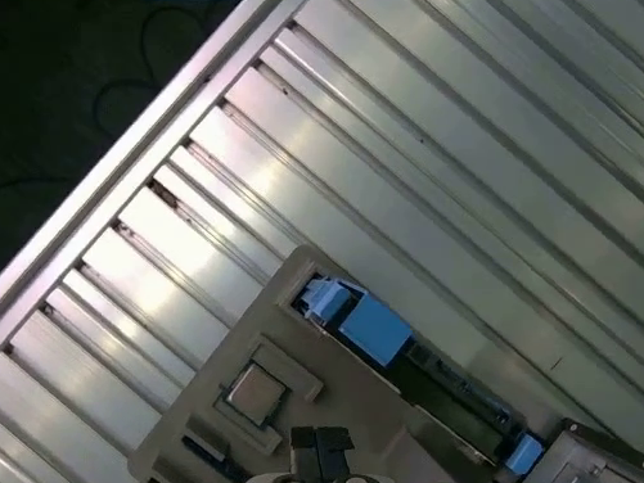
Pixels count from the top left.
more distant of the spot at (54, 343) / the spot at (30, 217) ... the spot at (30, 217)
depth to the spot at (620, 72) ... 0.416 m
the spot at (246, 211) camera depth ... 0.377 m
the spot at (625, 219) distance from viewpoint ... 0.408 m
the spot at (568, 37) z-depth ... 0.413 m
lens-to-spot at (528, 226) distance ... 0.401 m
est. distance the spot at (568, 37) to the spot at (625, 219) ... 0.148 m
